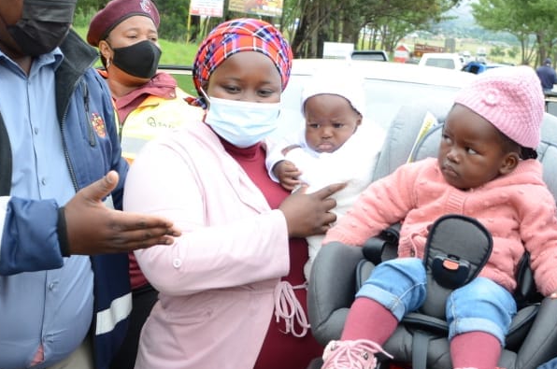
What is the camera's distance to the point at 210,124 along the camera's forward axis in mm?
2444

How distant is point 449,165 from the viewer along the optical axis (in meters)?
2.45

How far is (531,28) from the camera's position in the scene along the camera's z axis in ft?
202

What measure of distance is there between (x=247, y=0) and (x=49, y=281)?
3256cm

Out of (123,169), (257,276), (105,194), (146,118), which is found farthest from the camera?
(146,118)

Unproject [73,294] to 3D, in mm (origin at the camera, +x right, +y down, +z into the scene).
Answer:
(-554, 298, 2296)

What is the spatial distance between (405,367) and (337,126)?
1.37 m

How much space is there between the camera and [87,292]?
2356mm

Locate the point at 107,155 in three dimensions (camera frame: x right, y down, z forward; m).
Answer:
(-0.51, -0.09, 2.51)

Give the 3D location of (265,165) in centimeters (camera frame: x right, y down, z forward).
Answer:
(-4, -6, 256)

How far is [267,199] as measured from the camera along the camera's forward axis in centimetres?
249

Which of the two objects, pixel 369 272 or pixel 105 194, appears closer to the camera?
pixel 105 194

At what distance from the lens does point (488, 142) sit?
2.41 metres

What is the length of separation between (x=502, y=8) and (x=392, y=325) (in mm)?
71629

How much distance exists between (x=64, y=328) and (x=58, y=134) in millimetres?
522

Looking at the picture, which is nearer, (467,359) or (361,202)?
(467,359)

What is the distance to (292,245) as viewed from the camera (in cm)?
249

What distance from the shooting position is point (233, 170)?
2.43m

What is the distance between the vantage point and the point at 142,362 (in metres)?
2.48

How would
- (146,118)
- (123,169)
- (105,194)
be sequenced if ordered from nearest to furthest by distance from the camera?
1. (105,194)
2. (123,169)
3. (146,118)

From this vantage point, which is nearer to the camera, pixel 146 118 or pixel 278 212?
pixel 278 212

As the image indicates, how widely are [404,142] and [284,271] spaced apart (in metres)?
0.84

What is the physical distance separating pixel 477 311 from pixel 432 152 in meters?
0.75
